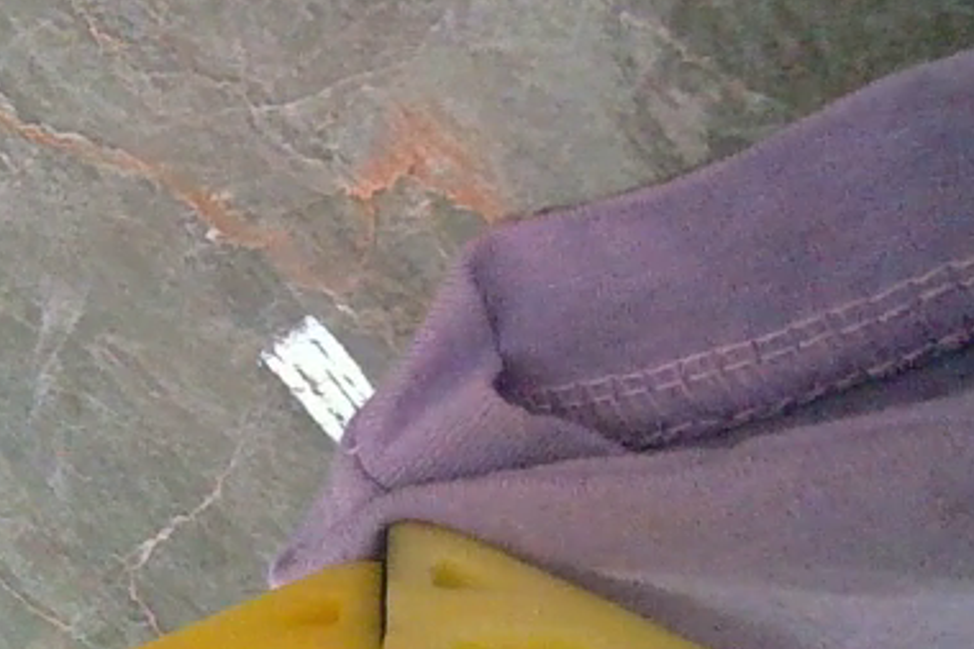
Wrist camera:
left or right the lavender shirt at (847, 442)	right
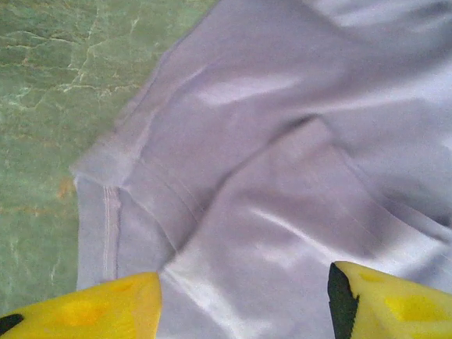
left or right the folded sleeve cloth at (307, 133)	right
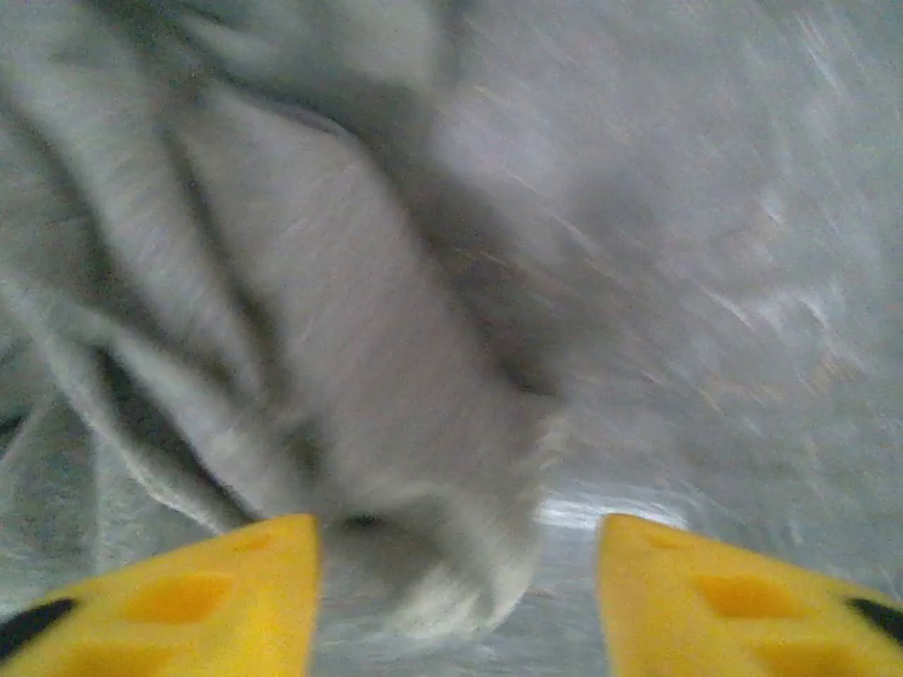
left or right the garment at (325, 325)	left
